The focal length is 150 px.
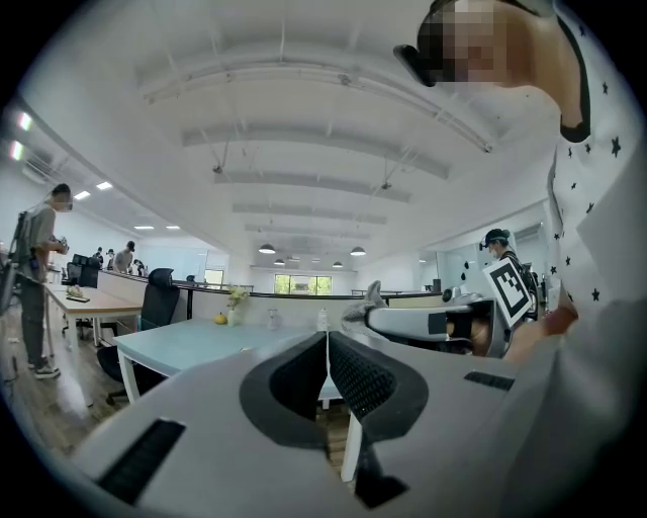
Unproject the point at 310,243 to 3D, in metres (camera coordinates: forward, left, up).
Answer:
(6.112, 0.543, 0.553)

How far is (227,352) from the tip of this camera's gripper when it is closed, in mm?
771

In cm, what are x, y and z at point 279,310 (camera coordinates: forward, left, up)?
(117.8, 36.5, -43.4)

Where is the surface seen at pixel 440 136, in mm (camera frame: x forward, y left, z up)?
(1832, -2005, 2095)

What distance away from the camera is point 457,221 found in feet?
8.718

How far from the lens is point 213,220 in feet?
11.662

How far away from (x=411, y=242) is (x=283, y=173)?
3.970 m

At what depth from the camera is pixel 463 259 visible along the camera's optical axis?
373.8 centimetres

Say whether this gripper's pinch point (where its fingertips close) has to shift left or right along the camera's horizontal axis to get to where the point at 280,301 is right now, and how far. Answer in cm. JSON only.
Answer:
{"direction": "left", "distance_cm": 36.6}

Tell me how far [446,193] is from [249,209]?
18.446 feet

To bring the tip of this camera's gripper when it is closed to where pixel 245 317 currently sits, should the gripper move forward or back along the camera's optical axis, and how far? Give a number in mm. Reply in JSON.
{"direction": "forward", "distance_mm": 1007}

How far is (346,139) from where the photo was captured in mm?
2353

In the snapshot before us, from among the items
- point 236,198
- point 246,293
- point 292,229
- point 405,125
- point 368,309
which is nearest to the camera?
point 368,309

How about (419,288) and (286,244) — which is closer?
(419,288)

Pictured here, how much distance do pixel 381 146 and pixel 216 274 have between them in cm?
592.1

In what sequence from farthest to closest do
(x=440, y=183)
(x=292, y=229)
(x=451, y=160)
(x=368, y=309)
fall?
(x=292, y=229)
(x=440, y=183)
(x=451, y=160)
(x=368, y=309)

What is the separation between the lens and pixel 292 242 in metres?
6.027

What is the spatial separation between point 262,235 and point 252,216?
3.589 ft

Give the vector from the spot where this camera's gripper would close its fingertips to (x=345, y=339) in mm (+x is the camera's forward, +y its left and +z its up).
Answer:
(-17, -6, -1)

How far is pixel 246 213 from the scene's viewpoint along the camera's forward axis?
473.1 centimetres

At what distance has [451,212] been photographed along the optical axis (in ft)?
9.224

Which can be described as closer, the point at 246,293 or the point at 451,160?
the point at 246,293

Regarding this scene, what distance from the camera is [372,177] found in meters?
3.409

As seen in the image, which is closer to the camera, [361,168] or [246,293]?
[246,293]

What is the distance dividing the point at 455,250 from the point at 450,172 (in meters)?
2.648

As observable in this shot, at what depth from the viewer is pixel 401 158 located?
248.3cm

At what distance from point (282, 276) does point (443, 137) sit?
236.11 inches
